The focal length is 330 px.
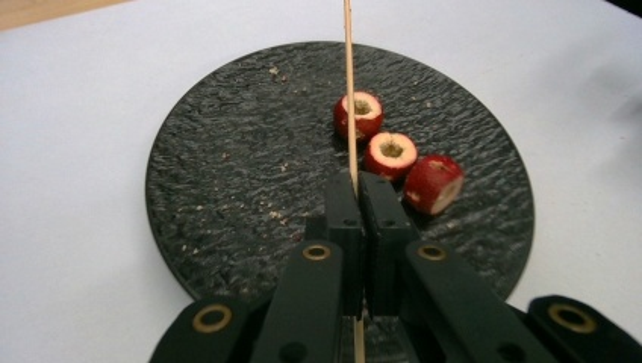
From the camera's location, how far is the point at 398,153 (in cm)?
18.7

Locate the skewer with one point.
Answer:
(349, 91)

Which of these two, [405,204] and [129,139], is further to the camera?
[129,139]

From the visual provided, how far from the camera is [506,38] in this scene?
311 millimetres

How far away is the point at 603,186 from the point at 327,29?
24.1 cm

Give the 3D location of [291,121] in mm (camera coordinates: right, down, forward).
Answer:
(-18, -38, 208)

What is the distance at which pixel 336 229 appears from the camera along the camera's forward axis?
0.259 ft

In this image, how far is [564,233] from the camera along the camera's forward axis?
193 millimetres

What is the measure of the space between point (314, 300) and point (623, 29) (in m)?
0.46

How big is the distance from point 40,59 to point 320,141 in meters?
0.22

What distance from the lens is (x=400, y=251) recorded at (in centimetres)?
7.6

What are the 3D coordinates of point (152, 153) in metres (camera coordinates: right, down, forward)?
(-0.087, -0.014, 0.170)

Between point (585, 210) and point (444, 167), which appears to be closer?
point (444, 167)

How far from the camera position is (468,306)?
0.06m

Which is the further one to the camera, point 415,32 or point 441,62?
point 415,32

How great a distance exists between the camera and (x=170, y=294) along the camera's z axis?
15.6 centimetres

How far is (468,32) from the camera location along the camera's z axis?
31.1 centimetres

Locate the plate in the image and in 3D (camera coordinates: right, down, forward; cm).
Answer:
(227, 165), at (-5.1, -0.9, 18.3)
